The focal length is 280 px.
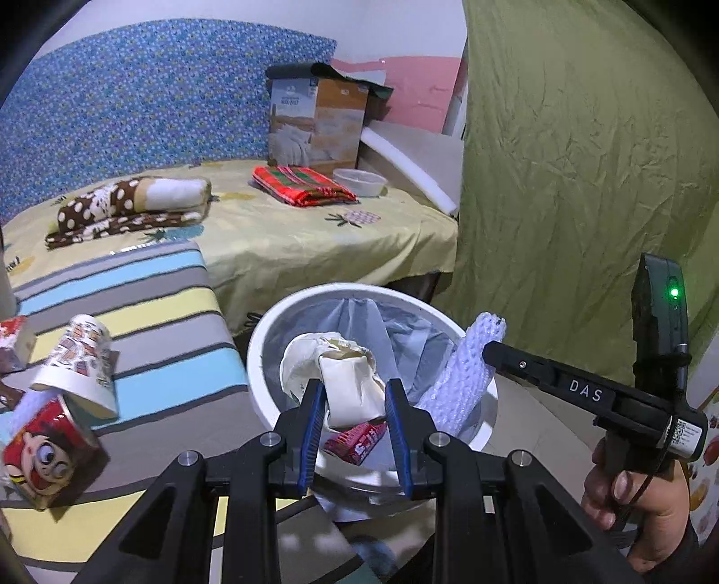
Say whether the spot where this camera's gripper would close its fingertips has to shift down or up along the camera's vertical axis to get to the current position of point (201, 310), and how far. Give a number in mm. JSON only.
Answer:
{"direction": "up", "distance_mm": 40}

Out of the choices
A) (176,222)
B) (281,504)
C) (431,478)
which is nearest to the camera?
(431,478)

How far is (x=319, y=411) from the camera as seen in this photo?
104 mm

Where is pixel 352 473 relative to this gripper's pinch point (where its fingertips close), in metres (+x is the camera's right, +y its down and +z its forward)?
(-0.003, 0.066, 0.026)

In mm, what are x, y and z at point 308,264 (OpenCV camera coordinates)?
(-109, -113, 606)

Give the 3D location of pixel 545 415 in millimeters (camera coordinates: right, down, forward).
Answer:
(766, 407, 881)

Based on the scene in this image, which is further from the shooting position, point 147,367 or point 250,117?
point 250,117

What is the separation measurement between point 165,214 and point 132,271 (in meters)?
0.37

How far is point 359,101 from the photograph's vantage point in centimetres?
96.9

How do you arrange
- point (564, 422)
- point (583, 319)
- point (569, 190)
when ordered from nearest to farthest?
point (569, 190), point (583, 319), point (564, 422)

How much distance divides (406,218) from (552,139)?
61.0cm

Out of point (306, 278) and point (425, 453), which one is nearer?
point (425, 453)

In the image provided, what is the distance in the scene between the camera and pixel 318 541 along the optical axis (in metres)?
0.12

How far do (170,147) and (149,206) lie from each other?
2.448 feet

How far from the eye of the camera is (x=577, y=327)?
763 millimetres

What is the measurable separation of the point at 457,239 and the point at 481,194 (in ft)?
0.63

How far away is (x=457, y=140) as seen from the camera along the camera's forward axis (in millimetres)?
841

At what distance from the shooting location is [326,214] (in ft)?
2.47

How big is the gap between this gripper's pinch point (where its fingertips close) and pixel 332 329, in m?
0.20

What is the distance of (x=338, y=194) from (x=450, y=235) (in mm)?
398

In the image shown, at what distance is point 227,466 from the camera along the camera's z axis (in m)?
0.07

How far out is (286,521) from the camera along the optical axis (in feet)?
0.42

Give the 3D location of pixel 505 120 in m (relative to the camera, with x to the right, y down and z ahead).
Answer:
(0.521, -0.685, 0.686)

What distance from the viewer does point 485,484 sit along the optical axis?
0.06m

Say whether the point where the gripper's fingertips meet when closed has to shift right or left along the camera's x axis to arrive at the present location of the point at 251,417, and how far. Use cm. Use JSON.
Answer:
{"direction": "left", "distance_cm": 7.6}

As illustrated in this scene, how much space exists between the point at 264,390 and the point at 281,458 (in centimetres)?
12.8
